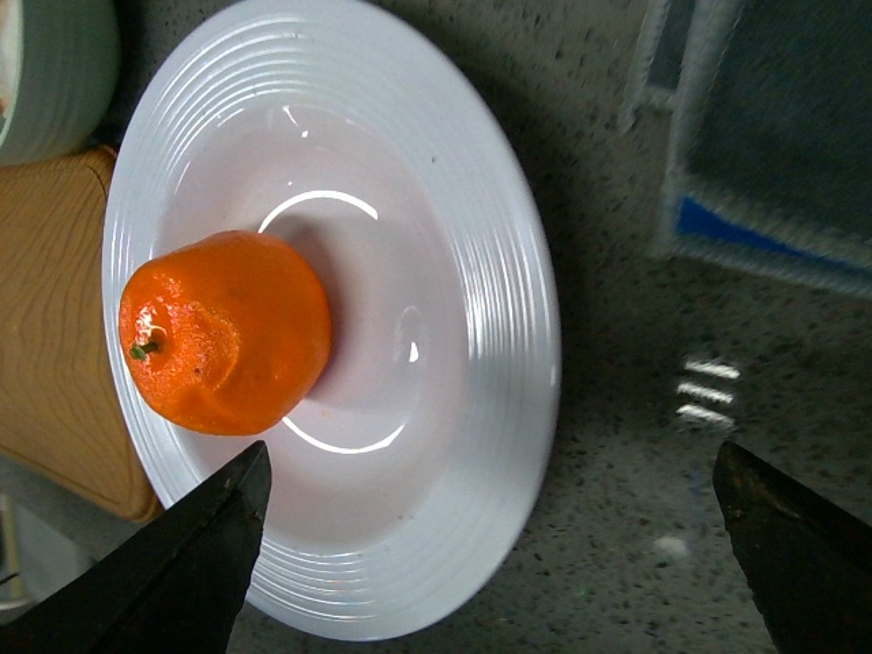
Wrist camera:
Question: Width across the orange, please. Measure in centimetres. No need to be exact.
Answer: About 7 cm, judging by the image.

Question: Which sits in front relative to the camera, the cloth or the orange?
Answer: The cloth is nearer.

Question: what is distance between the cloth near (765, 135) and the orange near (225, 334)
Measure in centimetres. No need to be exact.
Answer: Best guess: 15 cm.

